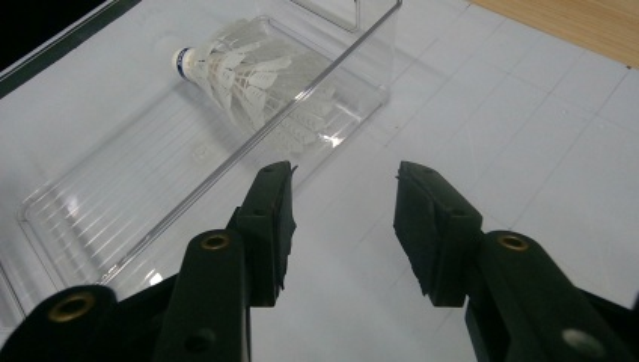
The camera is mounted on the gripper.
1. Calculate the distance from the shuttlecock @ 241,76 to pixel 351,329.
0.157 meters
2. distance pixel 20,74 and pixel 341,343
0.381 meters
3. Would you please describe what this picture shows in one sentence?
Two dark gripper jaws are held open over a white surface with faint lines, beside a clear plastic bin with white feathered shuttlecocks lying at its far end.
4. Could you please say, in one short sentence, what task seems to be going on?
It looks like the open gripper may be about to take shuttlecocks out of the clear bin, or has just put them there.
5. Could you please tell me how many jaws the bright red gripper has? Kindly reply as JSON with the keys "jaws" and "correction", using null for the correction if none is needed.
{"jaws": 2, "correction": "The gripper is not bright red; it is very dark, close to black."}
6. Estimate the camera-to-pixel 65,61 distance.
0.314 meters
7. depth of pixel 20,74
0.314 meters
